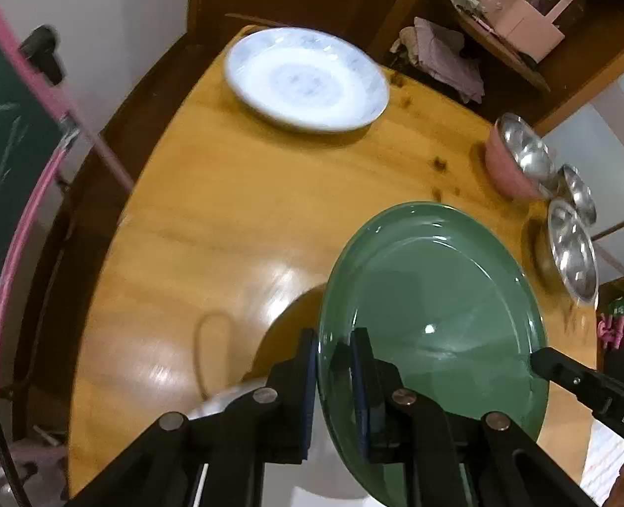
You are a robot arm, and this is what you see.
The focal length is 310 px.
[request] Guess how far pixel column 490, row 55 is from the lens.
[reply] Approximately 79.8 centimetres.
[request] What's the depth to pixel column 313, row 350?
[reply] Approximately 10.8 centimetres.
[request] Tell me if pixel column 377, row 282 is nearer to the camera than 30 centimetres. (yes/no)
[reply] Yes.
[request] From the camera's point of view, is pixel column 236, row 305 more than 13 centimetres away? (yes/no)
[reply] Yes.
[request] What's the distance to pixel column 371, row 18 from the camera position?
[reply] Approximately 98.7 centimetres.
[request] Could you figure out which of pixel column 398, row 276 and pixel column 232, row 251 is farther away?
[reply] Pixel column 232, row 251.
